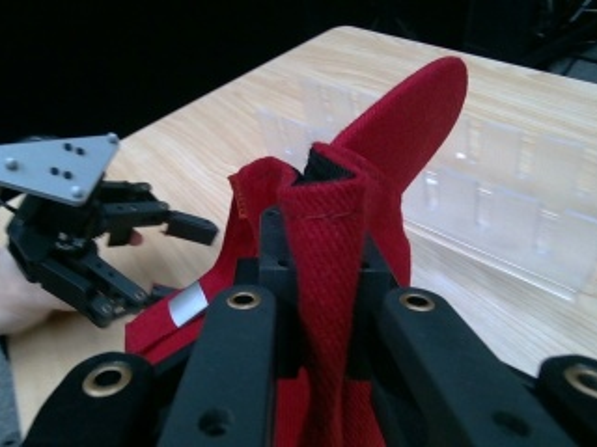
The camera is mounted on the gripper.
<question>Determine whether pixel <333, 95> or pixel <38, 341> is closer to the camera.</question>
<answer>pixel <38, 341></answer>
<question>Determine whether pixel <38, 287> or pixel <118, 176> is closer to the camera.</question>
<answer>pixel <38, 287></answer>
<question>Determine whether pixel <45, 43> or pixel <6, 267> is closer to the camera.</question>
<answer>pixel <6, 267></answer>
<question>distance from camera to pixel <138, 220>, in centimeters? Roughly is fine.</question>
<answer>29 cm</answer>
